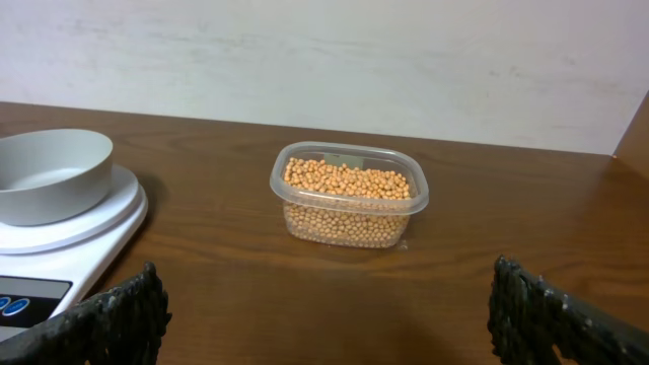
Relative to the bowl at pixel [55, 160], is the gripper positioned on the left or the right in this image?
Answer:
right
What direction should the gripper shift laterally to get closer to the white scale at pixel [57, 254]?
Answer:
left
The bowl at pixel [55, 160] remains still. In the picture, must the white scale at pixel [57, 254] travel down or up to get to it?
Answer:
up
